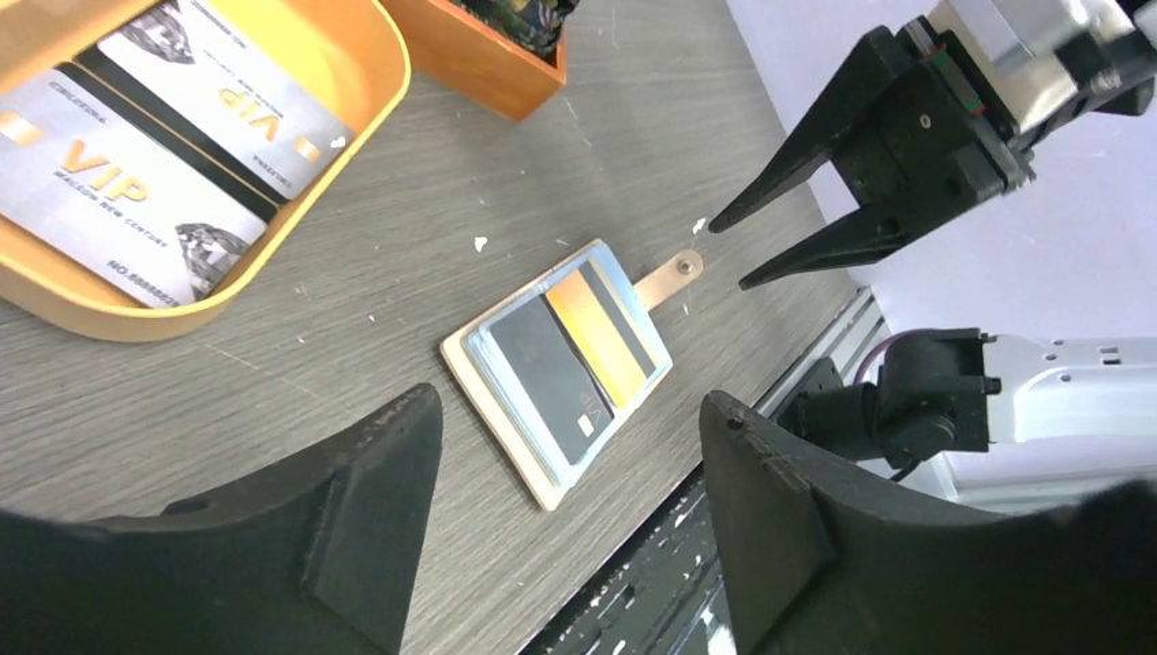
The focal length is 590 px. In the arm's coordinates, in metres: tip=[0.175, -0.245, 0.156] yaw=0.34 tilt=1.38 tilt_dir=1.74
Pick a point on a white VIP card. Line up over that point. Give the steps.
White VIP card: pixel (103, 191)
Going straight down, the gripper lands at: (344, 484)
Error right in the picture ≈ -0.109 m
Error up in the picture ≈ 0.085 m
Picture right, in the arm's axes = (cos(yaw), sin(yaw)) = (cos(0.34), sin(0.34)) = (0.943, 0.333)
Picture up, in the arm's axes = (-sin(yaw), cos(yaw)) = (-0.333, 0.943)
Move = error right · picture right + error up · picture up = -0.109 · (0.943, 0.333) + 0.085 · (-0.333, 0.943) = (-0.131, 0.044) m
Target = tip + move = (0.175, -0.245) + (-0.131, 0.044) = (0.044, -0.201) m
Length of the move = √((-0.131)² + 0.044²) = 0.138 m
Already lined up (within 0.02 m)? 0.138 ≥ 0.02, so no
